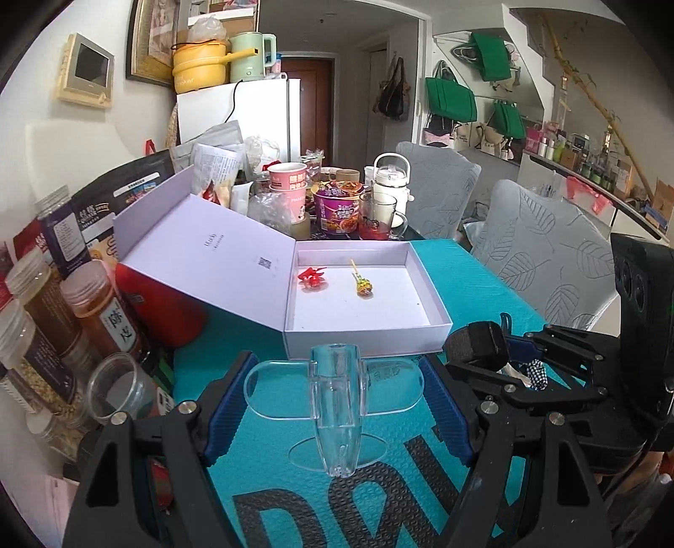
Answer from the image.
### Is the distance from the camera to the spot at x=220, y=465 greater than the distance to the spot at x=365, y=309?
No

### how far away is the spot at x=360, y=315 from the camera in this shot
A rough figure will do.
The depth is 41 cm.

### From this vantage point, how far off is the spot at x=520, y=316? A rough figure will do.
Depth: 40 cm.

### How far is it from the spot at x=143, y=127 over to the spot at x=360, y=315? A rough figure will do.
About 88 cm.

